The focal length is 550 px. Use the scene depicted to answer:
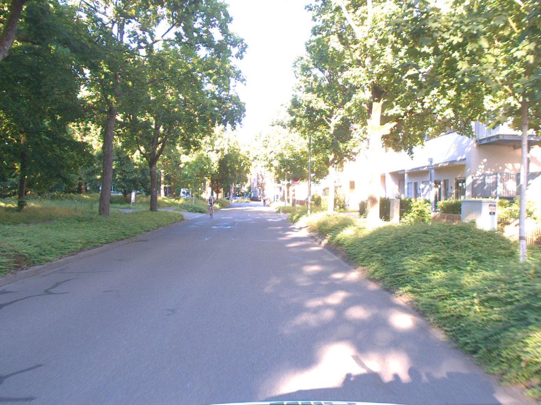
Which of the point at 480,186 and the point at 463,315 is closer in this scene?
the point at 463,315

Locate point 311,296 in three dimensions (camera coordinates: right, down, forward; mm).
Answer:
(640, 1399, 8517)

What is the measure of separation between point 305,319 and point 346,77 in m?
15.5

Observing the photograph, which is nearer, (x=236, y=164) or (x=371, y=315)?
(x=371, y=315)

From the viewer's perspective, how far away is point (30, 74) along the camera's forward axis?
1851 centimetres

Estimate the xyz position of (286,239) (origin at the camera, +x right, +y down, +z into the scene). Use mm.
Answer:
(587, 1312, 20257)

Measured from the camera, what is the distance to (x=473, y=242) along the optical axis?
9986mm

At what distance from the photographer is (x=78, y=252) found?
47.5 ft

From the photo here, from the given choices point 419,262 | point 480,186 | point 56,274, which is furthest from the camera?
point 480,186

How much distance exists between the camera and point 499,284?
5998 mm

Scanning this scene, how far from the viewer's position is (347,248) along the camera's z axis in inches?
582

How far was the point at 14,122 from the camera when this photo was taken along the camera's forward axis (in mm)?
32307

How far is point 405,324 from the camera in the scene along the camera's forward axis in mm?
6892

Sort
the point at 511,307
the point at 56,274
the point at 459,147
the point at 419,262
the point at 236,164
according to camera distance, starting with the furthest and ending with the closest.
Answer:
the point at 236,164
the point at 459,147
the point at 56,274
the point at 419,262
the point at 511,307

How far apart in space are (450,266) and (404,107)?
1000cm

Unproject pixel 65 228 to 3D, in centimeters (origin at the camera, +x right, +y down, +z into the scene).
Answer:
(-594, 71, 1598)

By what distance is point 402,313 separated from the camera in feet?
24.2

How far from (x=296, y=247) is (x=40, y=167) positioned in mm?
18597

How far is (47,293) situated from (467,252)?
7.13 meters

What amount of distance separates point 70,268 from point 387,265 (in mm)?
6799

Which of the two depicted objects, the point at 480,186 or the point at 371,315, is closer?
the point at 371,315

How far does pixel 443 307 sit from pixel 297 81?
26.7 meters

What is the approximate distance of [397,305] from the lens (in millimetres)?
7951
